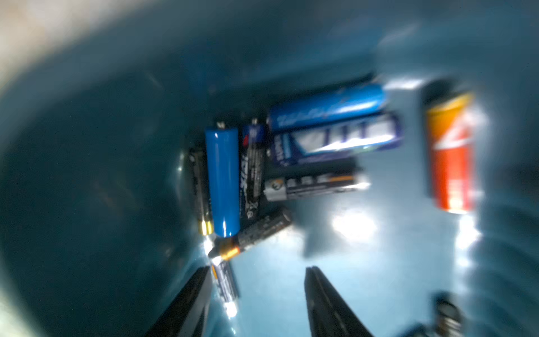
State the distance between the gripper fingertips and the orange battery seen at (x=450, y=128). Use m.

Looks like 0.097 m.

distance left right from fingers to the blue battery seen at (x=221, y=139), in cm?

Just about 1.6 cm to the left.

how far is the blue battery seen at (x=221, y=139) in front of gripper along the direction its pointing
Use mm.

It's 10 mm.

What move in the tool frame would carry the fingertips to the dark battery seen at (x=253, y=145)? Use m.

It's 0.004 m to the left, 0.061 m up and 0.012 m forward in the gripper's frame.

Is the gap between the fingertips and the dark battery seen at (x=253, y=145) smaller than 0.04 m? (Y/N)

N.

